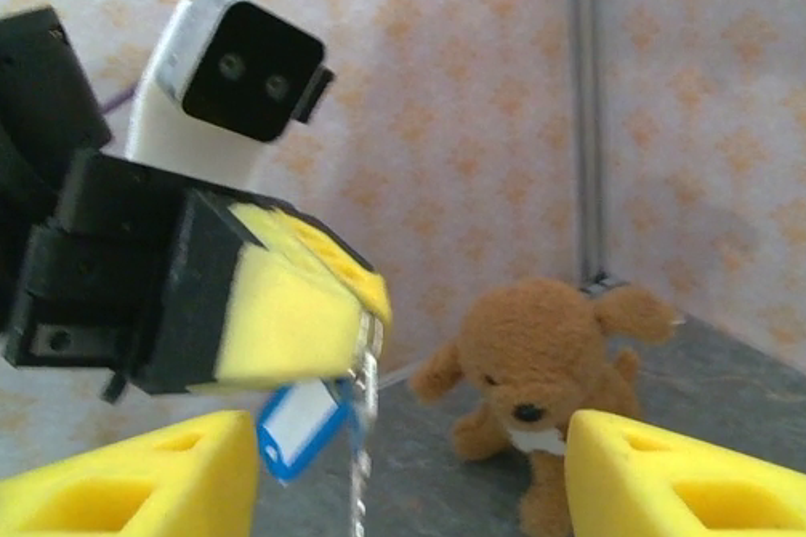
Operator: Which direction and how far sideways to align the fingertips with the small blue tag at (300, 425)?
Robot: Left 0.03 meters.
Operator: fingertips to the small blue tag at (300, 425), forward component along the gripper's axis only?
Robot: Roughly 0.06 meters.
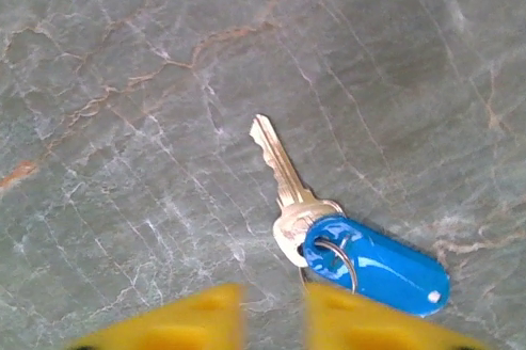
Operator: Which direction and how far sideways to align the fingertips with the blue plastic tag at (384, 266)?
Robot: Right 0.04 meters.
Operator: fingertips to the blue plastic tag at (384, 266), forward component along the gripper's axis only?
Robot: Roughly 0.03 meters.
